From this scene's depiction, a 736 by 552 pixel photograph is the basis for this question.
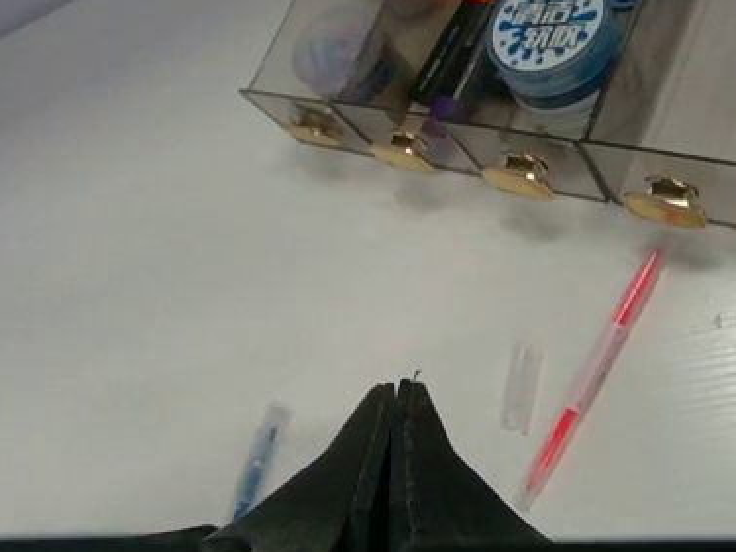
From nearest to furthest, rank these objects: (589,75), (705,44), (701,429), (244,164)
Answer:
(701,429) → (589,75) → (705,44) → (244,164)

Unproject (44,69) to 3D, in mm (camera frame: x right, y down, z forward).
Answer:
(-314, -200, 783)

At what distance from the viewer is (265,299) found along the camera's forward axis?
516 millimetres

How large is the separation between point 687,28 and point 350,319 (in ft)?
0.84

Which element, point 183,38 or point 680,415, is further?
point 183,38

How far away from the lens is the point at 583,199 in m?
0.42

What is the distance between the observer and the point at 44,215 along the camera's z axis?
0.69 metres

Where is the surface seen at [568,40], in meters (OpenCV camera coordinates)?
(0.098, -0.115, 0.376)

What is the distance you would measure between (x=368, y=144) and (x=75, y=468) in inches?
11.93

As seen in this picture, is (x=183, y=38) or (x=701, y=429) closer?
(x=701, y=429)

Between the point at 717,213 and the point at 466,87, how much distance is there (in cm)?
17.3

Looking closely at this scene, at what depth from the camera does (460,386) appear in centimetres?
41.8

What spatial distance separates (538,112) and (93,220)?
396 millimetres

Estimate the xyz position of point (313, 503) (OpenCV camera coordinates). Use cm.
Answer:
(-0.6, 2.6, 8.9)

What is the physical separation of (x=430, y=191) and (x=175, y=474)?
24.1 cm

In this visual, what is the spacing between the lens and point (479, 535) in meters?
0.08

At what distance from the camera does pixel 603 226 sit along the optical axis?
0.41m

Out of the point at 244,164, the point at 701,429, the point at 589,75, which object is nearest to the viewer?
the point at 701,429

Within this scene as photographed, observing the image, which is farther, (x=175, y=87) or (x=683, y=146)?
(x=175, y=87)

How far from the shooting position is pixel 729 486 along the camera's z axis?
32.9 cm

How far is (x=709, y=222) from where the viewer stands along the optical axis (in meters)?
0.38

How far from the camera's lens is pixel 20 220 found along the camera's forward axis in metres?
0.70

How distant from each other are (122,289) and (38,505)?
16.4 cm
